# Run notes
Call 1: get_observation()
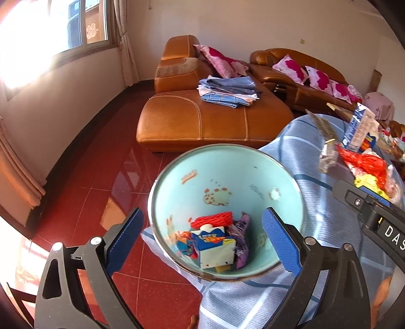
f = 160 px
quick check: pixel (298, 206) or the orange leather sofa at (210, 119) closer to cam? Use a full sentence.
Of pixel (298, 206) and the orange leather sofa at (210, 119), the lower depth value goes to pixel (298, 206).
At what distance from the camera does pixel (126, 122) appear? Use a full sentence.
From the lens, pixel (126, 122) is about 1.514 metres away.
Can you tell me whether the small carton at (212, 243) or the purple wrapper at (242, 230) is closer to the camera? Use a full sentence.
Comparing the small carton at (212, 243) with the purple wrapper at (242, 230), the nearer to the camera is the small carton.
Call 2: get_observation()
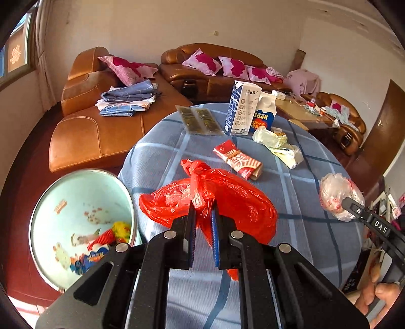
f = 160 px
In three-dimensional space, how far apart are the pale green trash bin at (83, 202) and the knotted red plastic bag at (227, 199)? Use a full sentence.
The pale green trash bin at (83, 202) and the knotted red plastic bag at (227, 199) sit about 0.319 metres from each other.
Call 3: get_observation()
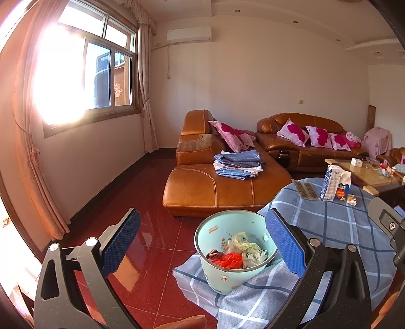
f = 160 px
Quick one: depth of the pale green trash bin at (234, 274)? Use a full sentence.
From the lens, the pale green trash bin at (234, 274) is about 0.276 metres away.
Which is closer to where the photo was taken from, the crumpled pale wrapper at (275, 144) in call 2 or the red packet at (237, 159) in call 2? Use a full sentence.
Between the red packet at (237, 159) in call 2 and the crumpled pale wrapper at (275, 144) in call 2, the nearer to the camera turns out to be the red packet.
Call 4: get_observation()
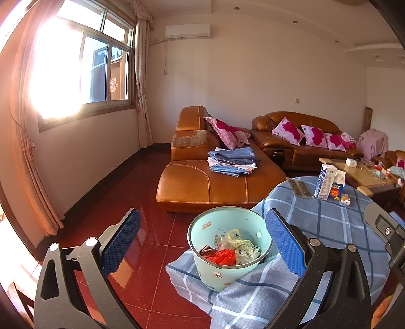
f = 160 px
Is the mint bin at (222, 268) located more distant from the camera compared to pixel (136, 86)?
No.
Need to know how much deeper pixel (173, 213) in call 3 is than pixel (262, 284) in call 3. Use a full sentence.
Relative to the camera, pixel (173, 213) in call 3 is deeper than pixel (262, 284) in call 3 by 0.803 metres.
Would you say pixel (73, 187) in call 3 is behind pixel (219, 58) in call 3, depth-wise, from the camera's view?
No.
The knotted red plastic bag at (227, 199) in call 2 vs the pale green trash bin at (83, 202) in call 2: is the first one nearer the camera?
Yes.
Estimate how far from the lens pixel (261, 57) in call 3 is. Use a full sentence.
Pixel (261, 57) in call 3 sits 2.210 metres from the camera.
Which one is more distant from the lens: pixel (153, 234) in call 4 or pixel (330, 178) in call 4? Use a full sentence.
Between pixel (153, 234) in call 4 and pixel (330, 178) in call 4, the object deeper in the scene is pixel (153, 234) in call 4.
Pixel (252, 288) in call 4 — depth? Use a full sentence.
Measured from the camera, pixel (252, 288) in call 4 is 0.276 metres away.
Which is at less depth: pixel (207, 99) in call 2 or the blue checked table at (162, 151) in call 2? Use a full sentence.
From the camera's viewpoint, the closer of pixel (207, 99) in call 2 and the blue checked table at (162, 151) in call 2 is the blue checked table at (162, 151) in call 2.
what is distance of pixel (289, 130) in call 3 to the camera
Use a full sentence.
Pixel (289, 130) in call 3 sits 2.099 metres from the camera.
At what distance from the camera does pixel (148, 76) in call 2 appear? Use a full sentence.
In camera coordinates, pixel (148, 76) in call 2 has a depth of 1.449 metres.
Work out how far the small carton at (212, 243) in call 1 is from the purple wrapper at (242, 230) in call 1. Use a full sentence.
The straight-line distance between the small carton at (212, 243) in call 1 and the purple wrapper at (242, 230) in call 1 is 0.103 metres.
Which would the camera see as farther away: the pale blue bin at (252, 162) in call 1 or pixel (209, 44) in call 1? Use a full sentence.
When the pale blue bin at (252, 162) in call 1 and pixel (209, 44) in call 1 are compared by camera distance, the farther is pixel (209, 44) in call 1.
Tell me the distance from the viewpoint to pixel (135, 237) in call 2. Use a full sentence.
In camera coordinates, pixel (135, 237) in call 2 has a depth of 0.170 metres.
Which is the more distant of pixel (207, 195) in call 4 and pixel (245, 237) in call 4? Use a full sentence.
Of pixel (207, 195) in call 4 and pixel (245, 237) in call 4, the one sitting further away is pixel (207, 195) in call 4.
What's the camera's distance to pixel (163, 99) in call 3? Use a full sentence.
The distance from the camera to pixel (163, 99) in call 3 is 2.623 metres.
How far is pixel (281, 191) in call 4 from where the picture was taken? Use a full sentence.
The camera's distance to pixel (281, 191) in call 4 comes out to 0.500 metres.
